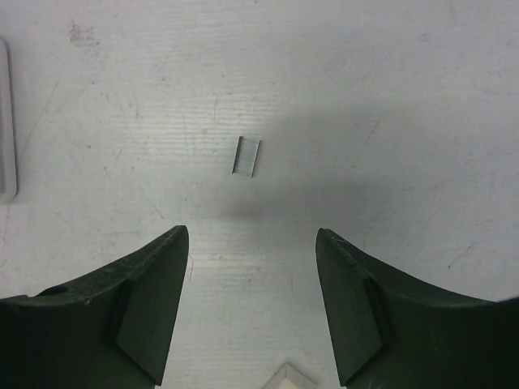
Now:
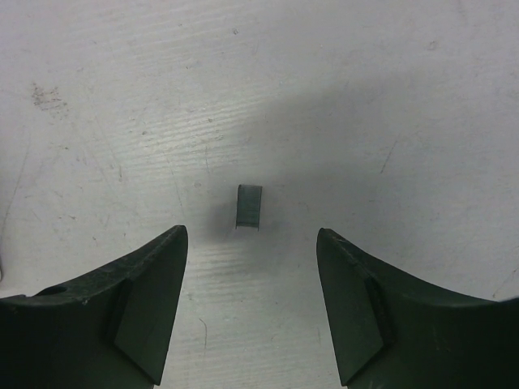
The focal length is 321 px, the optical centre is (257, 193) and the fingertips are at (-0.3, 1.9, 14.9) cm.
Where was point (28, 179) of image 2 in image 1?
[54, 106]
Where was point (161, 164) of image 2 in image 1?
[175, 109]
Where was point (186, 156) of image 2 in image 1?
[198, 105]
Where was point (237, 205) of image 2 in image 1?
[236, 154]
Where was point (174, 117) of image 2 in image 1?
[192, 69]
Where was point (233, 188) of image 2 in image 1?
[235, 139]
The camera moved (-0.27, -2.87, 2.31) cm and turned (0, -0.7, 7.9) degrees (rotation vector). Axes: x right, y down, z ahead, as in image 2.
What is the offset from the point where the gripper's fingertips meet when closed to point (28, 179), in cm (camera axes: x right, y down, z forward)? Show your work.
Match in image 1: (54, 106)
Lens distortion: small
With the camera's turn undone = (54, 106) rotated by (0, 0.7, -7.9) degrees = (50, 135)
Disparity in y = 135 − 179 = -44 px
Pixels from centre = 135 − 193 = -58 px
Depth = (focal length × move down − pixels from centre × move ahead) / disparity = (321 × (-2.87) − (-58) × 2.31) / (-44) = (-921.27 − (-133.98)) / (-44) = -787.29 / (-44) = 17.9 cm
Right of the camera ≈ -13.0 cm
Down from the camera ≈ -0.8 cm
Offset = (right, down, depth) − fingertips = (-13.0, -0.8, 17.9) − (-0.3, 1.9, 14.9) = (-12.7, -2.7, 3.0) cm
Between the fingers? no
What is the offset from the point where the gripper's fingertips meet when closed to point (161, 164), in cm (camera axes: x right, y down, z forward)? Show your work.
Match in image 1: (175, 109)
Lens distortion: small
With the camera's turn undone = (175, 109) rotated by (0, 0.7, -7.9) degrees = (168, 121)
Disparity in y = 121 − 164 = -43 px
Pixels from centre = 121 − 193 = -72 px
Depth = (focal length × move down − pixels from centre × move ahead) / disparity = (321 × (-2.87) − (-72) × 2.31) / (-43) = (-921.27 − (-166.32)) / (-43) = -754.95 / (-43) = 17.6 cm
Right of the camera = (x − centre x) × depth / focal length = (161 − 257) × 17.6 / 321 = -5.3 cm
Down from the camera = (y − centre y) × depth / focal length = (164 − 193) × 17.6 / 321 = -1.6 cm
Offset = (right, down, depth) − fingertips = (-5.3, -1.6, 17.6) − (-0.3, 1.9, 14.9) = (-5.0, -3.5, 2.7) cm
Between the fingers? no
